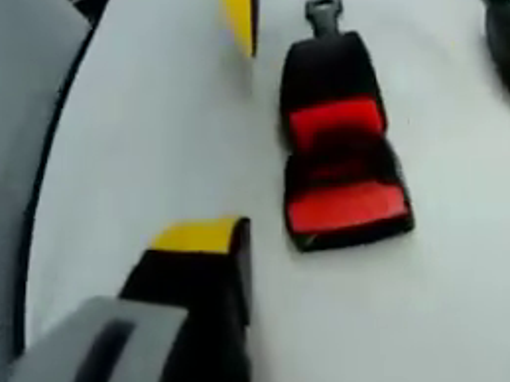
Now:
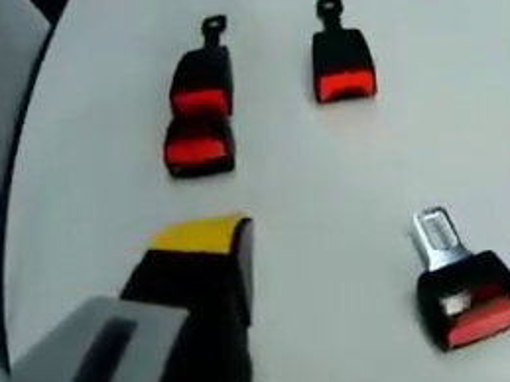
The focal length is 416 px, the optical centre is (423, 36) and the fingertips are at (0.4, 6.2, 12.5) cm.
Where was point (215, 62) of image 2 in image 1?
[345, 52]
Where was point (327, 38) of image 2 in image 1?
out of view
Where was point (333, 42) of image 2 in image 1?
out of view
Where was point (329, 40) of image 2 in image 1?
out of view
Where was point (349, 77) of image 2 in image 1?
out of view
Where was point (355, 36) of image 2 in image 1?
out of view
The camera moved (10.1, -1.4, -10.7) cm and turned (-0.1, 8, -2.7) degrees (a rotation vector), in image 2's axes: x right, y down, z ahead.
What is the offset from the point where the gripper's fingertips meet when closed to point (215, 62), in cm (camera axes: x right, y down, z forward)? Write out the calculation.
In image 1: (345, 52)
Lens distortion: too large to triangulate
Estimated depth: about 31.0 cm
Right of the camera: about -17.0 cm
Down from the camera: about 2.1 cm
From the fingertips = (right, down, depth) - fingertips = (-17.0, 2.1, 31.0) - (0.4, 6.2, 12.5) = (-17.4, -4.1, 18.5) cm
Between the fingers? no
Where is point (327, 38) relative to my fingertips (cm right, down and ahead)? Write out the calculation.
In image 1: out of view, so can't triangulate
Estimated depth: about 35.2 cm
Right of the camera = (x - centre x) * depth / focal length = (327 - 423) * 35.2 / 416 = -8.1 cm
Down from the camera = (y - centre y) * depth / focal length = (38 - 36) * 35.2 / 416 = 0.2 cm
From the fingertips = (right, down, depth) - fingertips = (-8.1, 0.2, 35.2) - (0.4, 6.2, 12.5) = (-8.5, -6.0, 22.7) cm
Between the fingers? no
